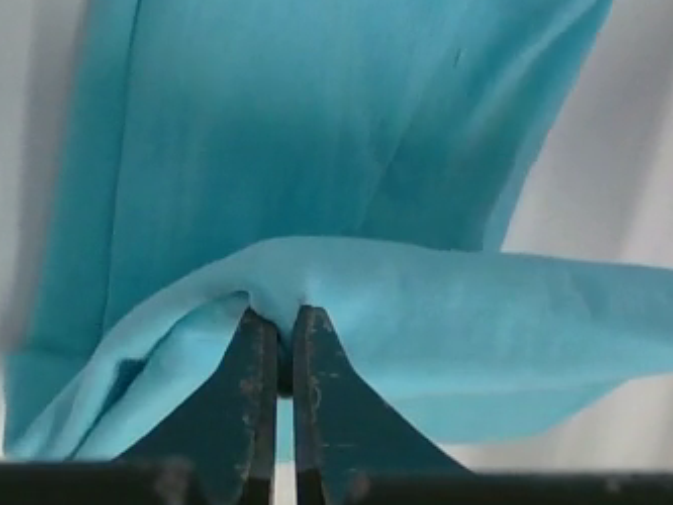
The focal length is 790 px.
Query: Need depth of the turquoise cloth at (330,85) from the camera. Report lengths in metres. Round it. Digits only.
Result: 0.27
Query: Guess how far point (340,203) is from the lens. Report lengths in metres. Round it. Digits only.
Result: 0.29
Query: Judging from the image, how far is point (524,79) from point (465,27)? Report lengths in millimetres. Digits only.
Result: 41
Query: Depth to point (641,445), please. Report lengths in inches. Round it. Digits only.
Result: 20
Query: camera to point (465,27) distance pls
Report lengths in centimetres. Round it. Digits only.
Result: 29
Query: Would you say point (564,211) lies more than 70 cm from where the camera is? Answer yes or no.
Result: no
